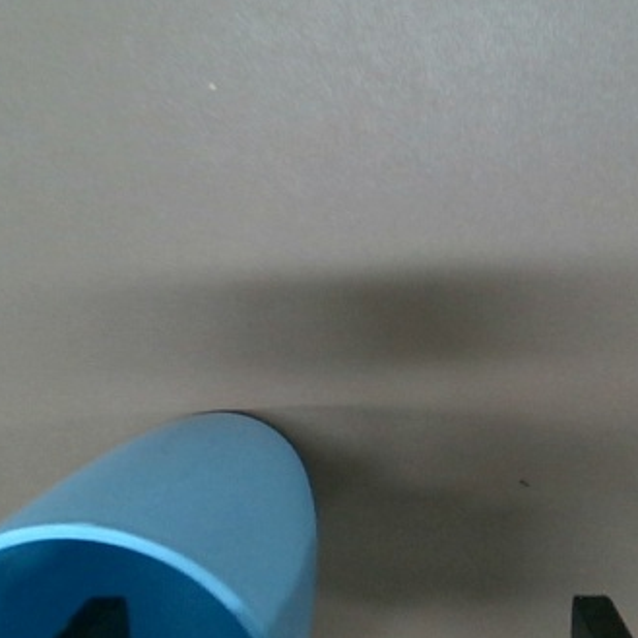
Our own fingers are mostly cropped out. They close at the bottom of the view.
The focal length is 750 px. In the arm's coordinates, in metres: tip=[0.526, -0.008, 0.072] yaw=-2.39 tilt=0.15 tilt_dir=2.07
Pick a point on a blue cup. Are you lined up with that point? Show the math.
Blue cup: at (191, 534)
Going straight down, the gripper lands at: (378, 451)
Offset right in the image ≈ -0.031 m
Offset up in the image ≈ 0.024 m (as if seen from straight overhead; perspective puts the point's pixel below the landing spot)
Image right, in the arm's axes = (cos(yaw), sin(yaw)) = (cos(-2.39), sin(-2.39)) = (-0.731, -0.683)
Image up, in the arm's axes = (-sin(yaw), cos(yaw)) = (0.683, -0.731)
Move = offset right * image right + offset up * image up = -0.031 * (-0.731, -0.683) + 0.024 * (0.683, -0.731) = (0.039, 0.004) m
Goal = tip + move = (0.526, -0.008) + (0.039, 0.004) = (0.565, -0.004) m
Distance to move = sqrt(0.039^2 + 0.004^2) = 0.039 m
Lined up (within 0.02 m)? 0.039 >= 0.02, so no
